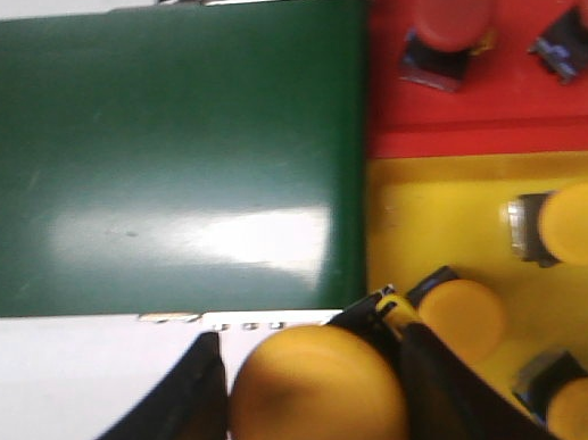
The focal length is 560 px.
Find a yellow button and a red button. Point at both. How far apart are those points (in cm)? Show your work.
Yellow button: at (586, 216), depth: about 24.2 cm
Red button: at (456, 0), depth: about 25.3 cm
Gap across the image: about 11.1 cm
Depth gap = 25.3 - 24.2 = 1.1 cm
Distance = sqrt(gap across the image^2 + depth gap^2) = sqrt(11.1^2 + 1.1^2) = 11.2 cm
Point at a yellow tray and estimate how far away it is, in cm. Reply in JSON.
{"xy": [437, 215], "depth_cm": 32.3}
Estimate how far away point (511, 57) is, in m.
0.32
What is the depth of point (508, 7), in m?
0.32
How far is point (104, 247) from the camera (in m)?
0.28
